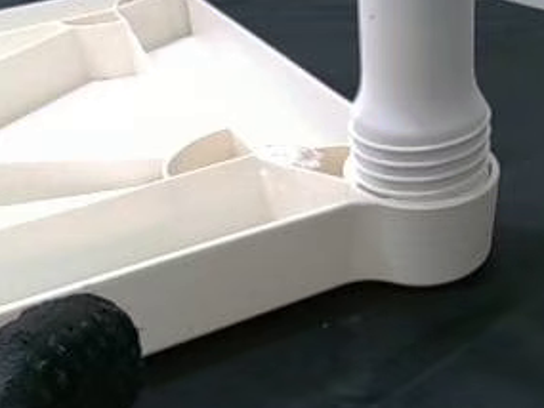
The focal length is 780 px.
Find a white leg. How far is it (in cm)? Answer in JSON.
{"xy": [420, 122], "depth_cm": 25.9}
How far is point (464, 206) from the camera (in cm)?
27.3
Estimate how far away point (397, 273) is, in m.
0.29
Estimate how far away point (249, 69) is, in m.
0.43
